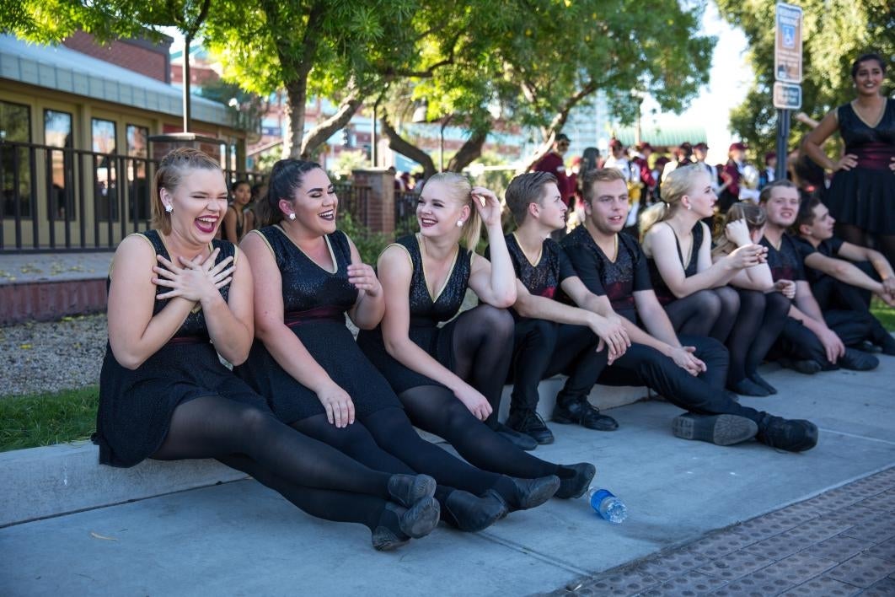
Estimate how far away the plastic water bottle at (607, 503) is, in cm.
359.8
